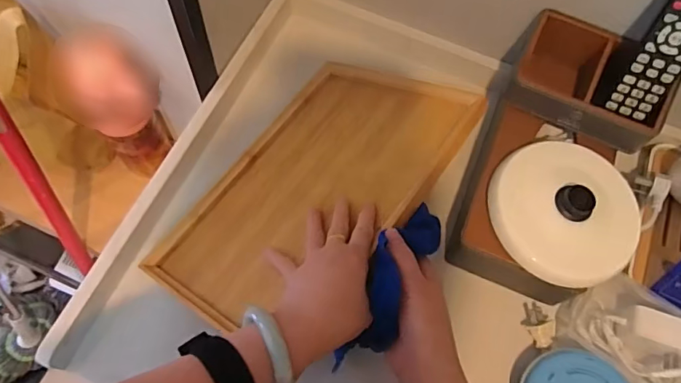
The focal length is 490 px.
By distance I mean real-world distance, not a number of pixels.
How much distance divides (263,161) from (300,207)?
0.091 meters

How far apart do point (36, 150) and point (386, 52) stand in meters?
0.473

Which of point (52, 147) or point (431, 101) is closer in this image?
point (431, 101)

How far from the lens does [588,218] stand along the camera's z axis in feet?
1.575

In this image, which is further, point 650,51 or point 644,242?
point 644,242

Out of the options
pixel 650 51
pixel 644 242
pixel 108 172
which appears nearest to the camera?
pixel 650 51

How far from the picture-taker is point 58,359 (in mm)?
467

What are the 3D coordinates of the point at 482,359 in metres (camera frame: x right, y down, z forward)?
(0.153, 0.180, 0.530)

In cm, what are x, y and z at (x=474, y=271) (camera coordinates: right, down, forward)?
(14.7, 8.8, 54.4)

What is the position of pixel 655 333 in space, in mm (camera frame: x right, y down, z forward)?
(311, 139, 486)

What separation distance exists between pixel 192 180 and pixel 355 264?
10.84 inches

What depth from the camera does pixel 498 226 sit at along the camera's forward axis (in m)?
0.489

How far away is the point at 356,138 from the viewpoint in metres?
0.539

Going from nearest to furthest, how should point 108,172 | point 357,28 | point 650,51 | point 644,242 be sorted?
point 650,51
point 644,242
point 357,28
point 108,172

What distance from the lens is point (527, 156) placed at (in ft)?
1.616

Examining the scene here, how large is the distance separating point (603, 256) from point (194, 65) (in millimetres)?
470

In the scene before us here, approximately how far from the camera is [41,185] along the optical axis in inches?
21.62

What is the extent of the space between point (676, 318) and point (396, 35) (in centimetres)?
44.3

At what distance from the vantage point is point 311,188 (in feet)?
1.693

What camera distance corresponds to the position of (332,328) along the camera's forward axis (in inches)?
13.86

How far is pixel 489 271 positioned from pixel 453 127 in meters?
0.164

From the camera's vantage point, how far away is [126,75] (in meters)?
0.572
